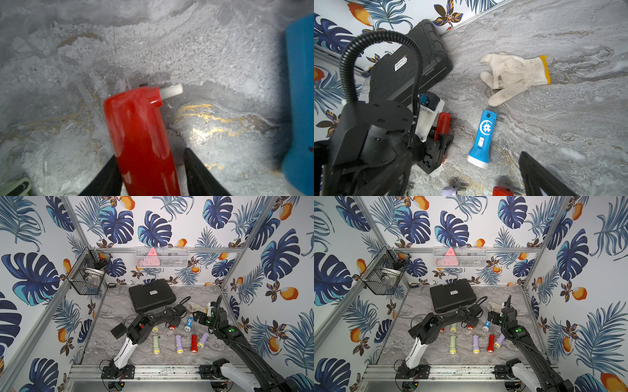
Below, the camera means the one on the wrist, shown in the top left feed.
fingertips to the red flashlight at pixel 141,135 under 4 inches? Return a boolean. true
